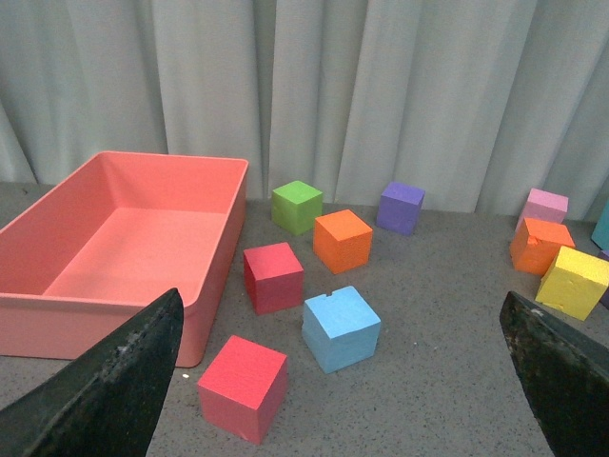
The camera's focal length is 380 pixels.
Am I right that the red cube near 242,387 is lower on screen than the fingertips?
yes

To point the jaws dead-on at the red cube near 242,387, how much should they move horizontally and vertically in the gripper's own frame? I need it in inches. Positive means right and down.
[-2.5, 8.2]

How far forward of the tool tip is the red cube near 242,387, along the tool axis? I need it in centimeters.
13.5

